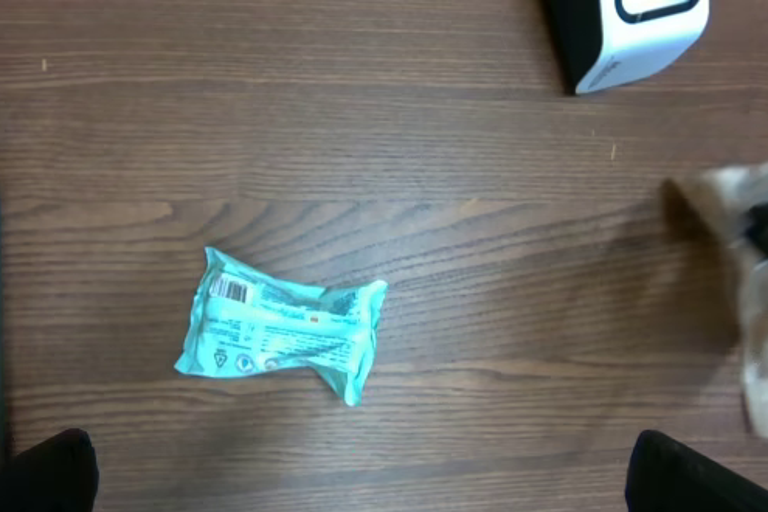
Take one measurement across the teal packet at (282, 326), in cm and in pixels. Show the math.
Actual span ≈ 12.3 cm
Edge pixels: (193, 309), (375, 345)
Span in pixels = √((375 − 193)² + (345 − 309)²) = 186 px
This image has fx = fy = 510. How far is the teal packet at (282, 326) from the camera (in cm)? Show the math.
Depth = focal length × actual span / span in pixels = 510 × 12.3 / 186 = 33.7 cm
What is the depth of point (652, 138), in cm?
41.5
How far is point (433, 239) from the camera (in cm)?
37.9
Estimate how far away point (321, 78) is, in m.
0.38
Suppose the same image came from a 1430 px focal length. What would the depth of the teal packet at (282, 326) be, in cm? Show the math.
Depth = focal length × actual span / span in pixels = 1430 × 12.3 / 186 = 94.6 cm
